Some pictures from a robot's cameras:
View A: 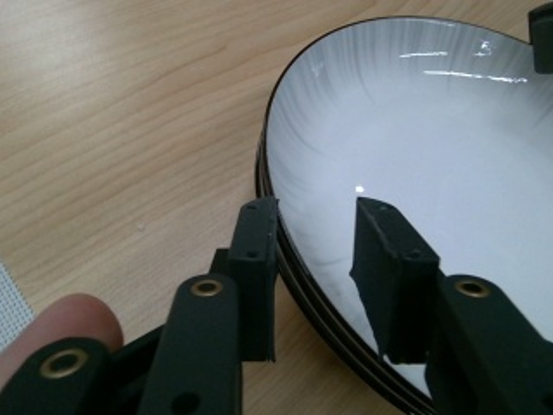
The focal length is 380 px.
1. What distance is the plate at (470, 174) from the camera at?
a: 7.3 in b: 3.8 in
a
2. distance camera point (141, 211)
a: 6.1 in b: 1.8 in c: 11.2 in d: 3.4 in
a
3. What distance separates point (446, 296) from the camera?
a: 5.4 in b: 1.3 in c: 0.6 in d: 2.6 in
d
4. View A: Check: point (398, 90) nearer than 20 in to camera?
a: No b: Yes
b
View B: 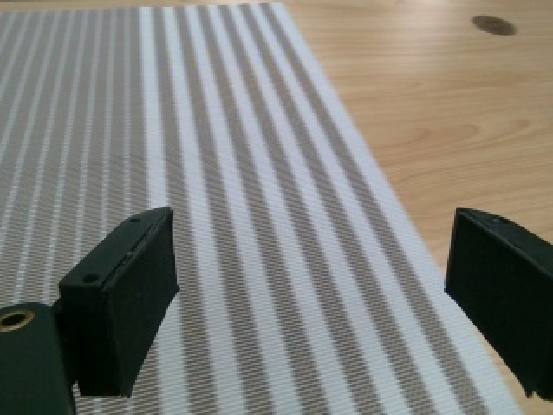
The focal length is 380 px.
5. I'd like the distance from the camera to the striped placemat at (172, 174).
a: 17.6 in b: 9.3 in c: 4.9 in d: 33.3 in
b
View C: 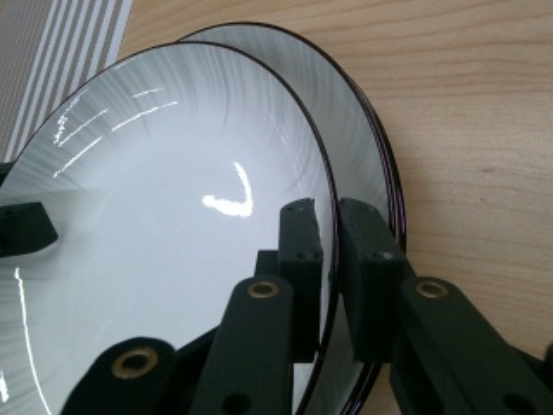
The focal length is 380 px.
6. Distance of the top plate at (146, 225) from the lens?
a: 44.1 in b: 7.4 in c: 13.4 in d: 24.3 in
b
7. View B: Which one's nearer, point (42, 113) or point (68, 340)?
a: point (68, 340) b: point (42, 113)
a
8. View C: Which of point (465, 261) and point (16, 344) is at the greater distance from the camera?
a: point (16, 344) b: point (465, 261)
a
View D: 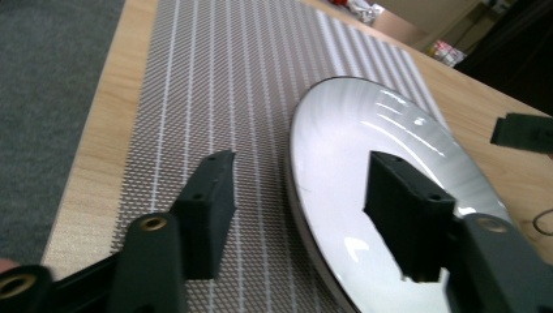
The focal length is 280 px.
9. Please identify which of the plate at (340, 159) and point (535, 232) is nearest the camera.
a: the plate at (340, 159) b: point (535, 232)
a
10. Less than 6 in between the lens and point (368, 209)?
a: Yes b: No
a
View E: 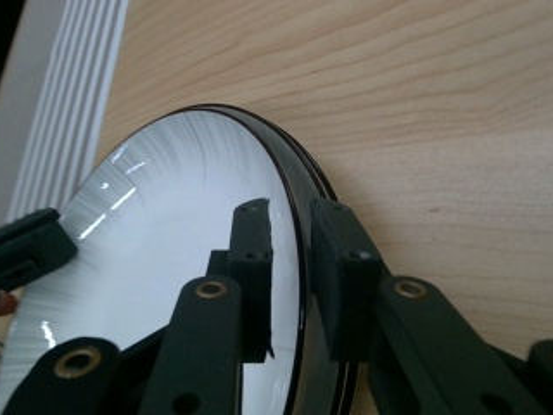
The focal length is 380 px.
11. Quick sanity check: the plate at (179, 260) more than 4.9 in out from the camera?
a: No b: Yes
b
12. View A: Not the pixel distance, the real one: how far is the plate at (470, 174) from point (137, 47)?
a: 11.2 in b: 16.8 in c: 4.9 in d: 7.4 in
d
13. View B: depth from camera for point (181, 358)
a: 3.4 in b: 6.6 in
b
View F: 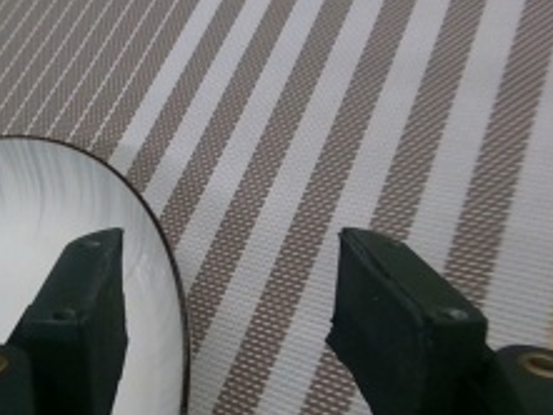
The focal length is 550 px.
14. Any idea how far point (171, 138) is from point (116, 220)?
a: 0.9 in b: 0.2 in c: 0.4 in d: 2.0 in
d
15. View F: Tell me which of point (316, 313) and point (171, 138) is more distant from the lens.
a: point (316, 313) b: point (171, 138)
b
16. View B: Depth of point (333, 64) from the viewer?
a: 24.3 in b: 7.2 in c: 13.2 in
c
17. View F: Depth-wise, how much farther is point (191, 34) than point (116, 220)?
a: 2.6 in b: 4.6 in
a
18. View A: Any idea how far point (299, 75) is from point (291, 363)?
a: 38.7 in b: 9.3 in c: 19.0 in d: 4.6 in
d
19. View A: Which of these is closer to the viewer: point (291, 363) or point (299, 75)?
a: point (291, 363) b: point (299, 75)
a
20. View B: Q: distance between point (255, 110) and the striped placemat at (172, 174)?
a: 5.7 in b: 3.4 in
b
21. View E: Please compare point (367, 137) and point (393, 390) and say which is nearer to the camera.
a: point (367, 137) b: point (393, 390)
b
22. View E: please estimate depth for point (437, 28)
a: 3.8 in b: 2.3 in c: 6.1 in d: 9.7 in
c
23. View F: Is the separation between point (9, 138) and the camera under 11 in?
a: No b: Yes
b
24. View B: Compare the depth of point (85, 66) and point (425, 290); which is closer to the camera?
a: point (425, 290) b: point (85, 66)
a
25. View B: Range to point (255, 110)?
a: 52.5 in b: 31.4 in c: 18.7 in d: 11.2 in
d
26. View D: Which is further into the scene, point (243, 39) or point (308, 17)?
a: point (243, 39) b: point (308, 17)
b
